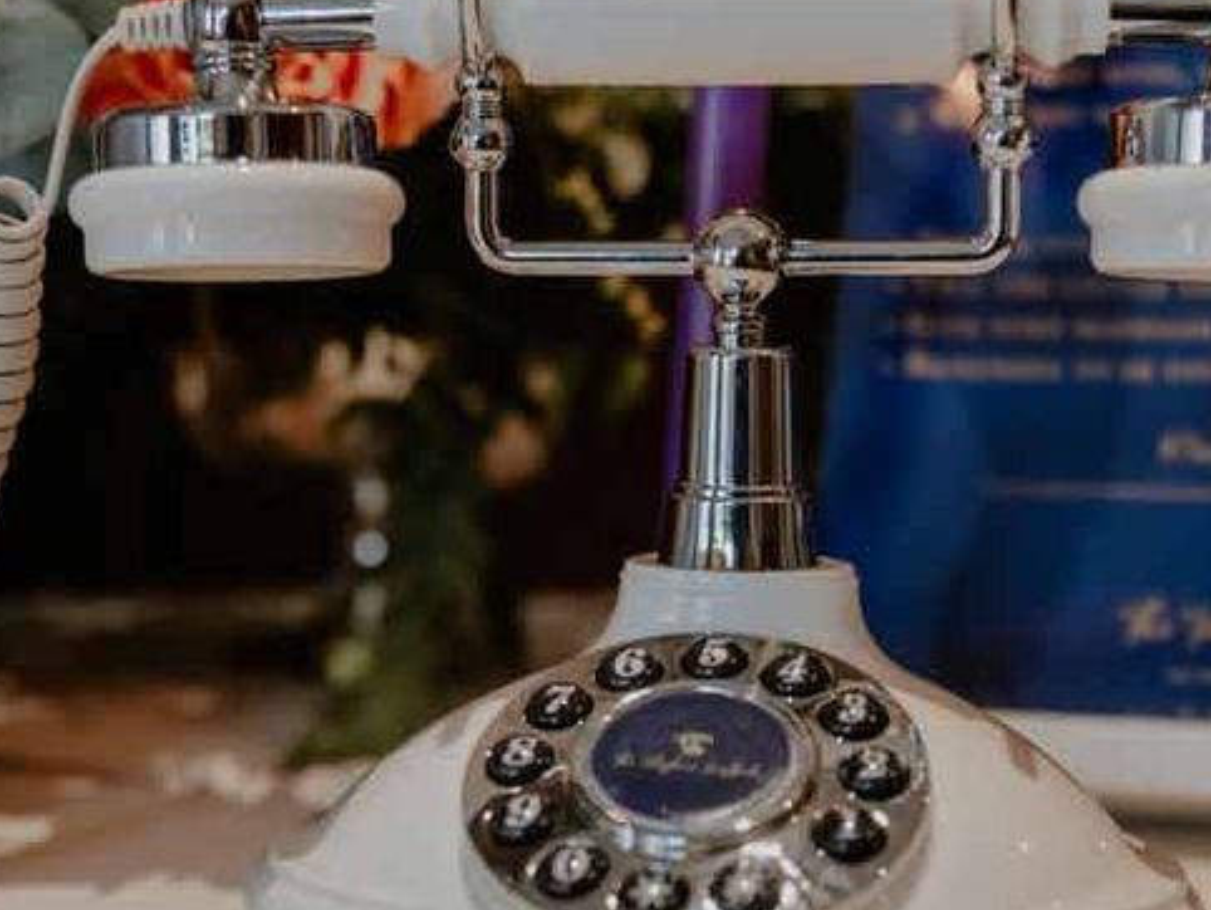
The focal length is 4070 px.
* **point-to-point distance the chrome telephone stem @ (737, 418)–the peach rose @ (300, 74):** 186 mm
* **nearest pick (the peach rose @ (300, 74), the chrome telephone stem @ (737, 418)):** the chrome telephone stem
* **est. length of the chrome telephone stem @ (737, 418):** 73 mm
